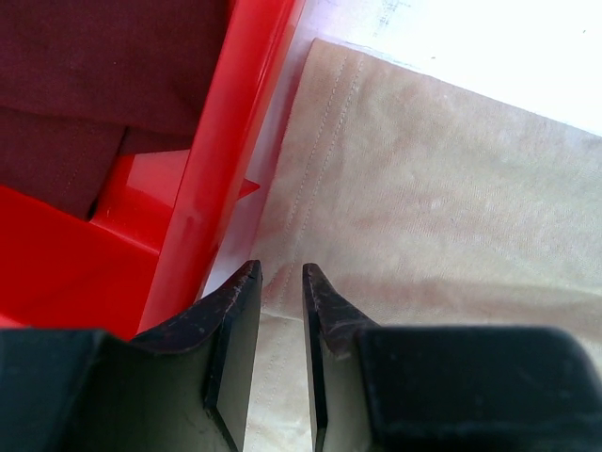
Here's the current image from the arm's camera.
The gripper tips — how far from the tan-beige t-shirt at (424, 187)?
about 0.07 m
